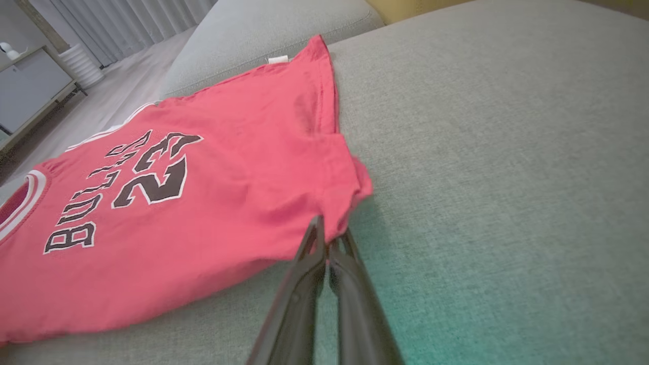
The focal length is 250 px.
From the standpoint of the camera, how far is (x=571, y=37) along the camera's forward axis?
21.2cm

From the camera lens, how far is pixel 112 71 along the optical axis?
9.050ft

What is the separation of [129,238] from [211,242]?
78 millimetres

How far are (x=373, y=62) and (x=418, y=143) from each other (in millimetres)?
139

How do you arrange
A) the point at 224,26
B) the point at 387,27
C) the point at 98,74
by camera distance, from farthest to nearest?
the point at 98,74
the point at 224,26
the point at 387,27

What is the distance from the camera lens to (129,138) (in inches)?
11.57

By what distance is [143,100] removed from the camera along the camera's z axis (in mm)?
1669

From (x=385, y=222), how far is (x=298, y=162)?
0.066 m

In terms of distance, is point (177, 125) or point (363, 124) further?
point (177, 125)

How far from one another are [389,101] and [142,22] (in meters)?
4.037

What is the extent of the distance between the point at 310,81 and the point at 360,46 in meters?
0.108

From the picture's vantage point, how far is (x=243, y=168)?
18.2cm

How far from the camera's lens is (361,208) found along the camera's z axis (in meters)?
0.153

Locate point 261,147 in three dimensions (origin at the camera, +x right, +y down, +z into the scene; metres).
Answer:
(-0.049, -0.043, 0.195)

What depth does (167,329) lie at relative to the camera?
0.142m

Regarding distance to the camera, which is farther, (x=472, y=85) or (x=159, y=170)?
(x=159, y=170)

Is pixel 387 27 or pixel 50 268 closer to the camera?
pixel 50 268

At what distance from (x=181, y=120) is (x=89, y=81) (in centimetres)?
344.7

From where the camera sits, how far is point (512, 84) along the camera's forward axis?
0.613 ft

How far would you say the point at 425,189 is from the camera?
0.150m

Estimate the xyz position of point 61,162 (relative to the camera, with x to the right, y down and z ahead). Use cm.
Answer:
(-34.9, -5.3, 31.6)

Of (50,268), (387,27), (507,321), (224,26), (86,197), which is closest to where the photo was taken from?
(507,321)

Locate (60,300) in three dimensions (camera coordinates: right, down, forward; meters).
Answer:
(-0.179, 0.067, 0.160)
